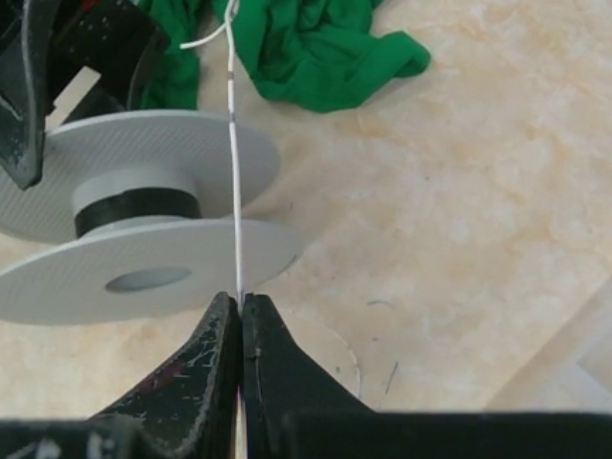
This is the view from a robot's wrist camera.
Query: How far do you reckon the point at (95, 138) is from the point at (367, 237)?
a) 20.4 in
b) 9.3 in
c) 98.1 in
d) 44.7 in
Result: b)
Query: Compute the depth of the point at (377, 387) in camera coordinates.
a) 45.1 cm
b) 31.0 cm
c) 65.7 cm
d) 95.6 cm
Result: a)
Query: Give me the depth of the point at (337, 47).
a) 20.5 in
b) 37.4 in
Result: a)
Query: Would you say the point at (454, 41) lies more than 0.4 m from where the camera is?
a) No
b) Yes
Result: b)
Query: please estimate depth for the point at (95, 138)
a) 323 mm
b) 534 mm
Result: a)
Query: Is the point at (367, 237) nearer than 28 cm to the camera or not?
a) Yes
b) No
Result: b)
